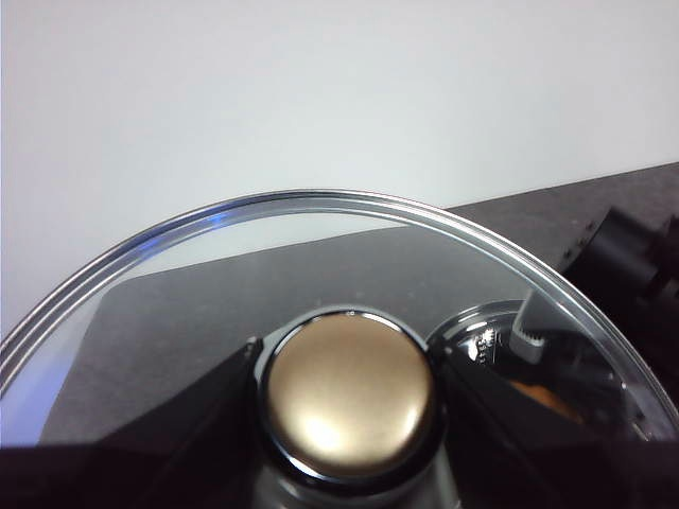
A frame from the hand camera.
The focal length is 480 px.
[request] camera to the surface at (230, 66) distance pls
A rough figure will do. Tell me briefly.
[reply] About 708 millimetres.
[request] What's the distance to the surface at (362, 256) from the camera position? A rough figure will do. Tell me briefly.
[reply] Looks like 833 millimetres.
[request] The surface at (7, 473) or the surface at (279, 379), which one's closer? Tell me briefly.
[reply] The surface at (7, 473) is closer to the camera.
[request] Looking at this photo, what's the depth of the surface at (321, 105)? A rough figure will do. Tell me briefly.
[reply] I'd estimate 760 millimetres.
